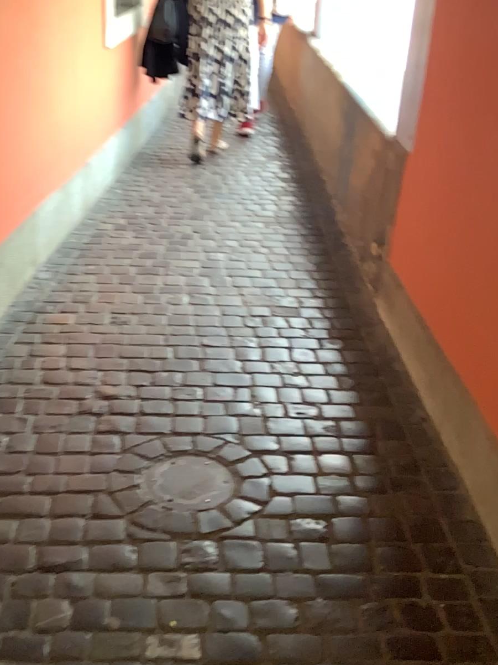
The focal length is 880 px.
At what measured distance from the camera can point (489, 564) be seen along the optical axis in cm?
217

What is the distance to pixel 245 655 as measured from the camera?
189cm

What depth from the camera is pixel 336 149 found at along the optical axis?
442cm

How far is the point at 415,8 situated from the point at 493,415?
153cm

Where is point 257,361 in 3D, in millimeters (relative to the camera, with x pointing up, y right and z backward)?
(-98, 29, -3039)

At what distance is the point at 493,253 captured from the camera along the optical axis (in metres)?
2.23

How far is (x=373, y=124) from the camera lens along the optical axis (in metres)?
3.48

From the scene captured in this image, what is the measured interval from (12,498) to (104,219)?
218 centimetres

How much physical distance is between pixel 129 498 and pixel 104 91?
303 cm

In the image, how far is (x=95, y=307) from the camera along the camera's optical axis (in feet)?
11.0

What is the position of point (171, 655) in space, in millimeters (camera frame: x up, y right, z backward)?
(-674, -165, -1874)

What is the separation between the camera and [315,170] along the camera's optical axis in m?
4.92

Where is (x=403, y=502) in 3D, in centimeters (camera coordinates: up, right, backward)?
(-45, 41, -239)

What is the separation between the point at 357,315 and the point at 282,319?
0.30m

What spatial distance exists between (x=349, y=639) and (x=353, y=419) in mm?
894

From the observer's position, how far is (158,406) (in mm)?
2739

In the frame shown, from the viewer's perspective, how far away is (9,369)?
289 cm
